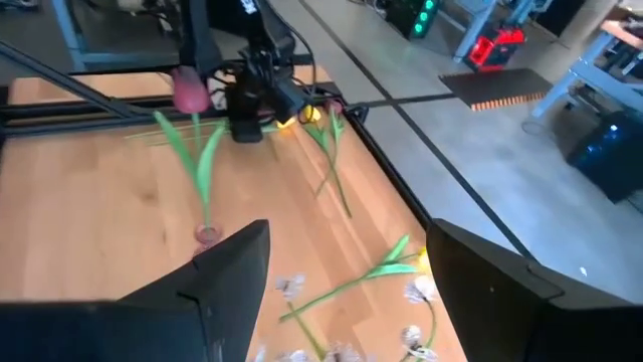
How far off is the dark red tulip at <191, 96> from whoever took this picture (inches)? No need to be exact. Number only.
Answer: 27
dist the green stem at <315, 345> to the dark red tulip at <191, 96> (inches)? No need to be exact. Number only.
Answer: 21
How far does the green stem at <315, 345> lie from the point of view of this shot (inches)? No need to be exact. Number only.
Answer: 19
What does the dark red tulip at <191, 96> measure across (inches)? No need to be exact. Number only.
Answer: 3
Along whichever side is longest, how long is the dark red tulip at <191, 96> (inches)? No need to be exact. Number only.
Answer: 4
